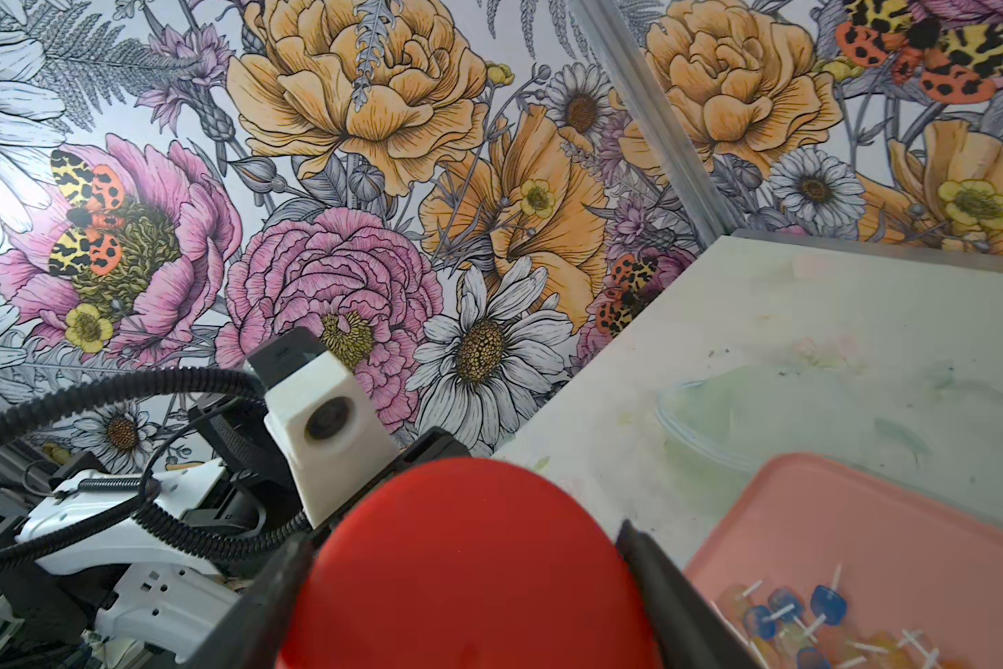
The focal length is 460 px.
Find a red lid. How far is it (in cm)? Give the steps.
Location: (467, 578)
Endpoints: (312, 570), (628, 570)
Span in the image = 628 - 312 = 316 px
Actual span ≈ 5.1 cm
Distance = focal length · actual span / span in the image = 460 · 5.1 / 316 = 7.4 cm
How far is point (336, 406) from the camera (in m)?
0.191
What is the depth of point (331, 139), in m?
0.657
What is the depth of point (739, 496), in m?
0.453
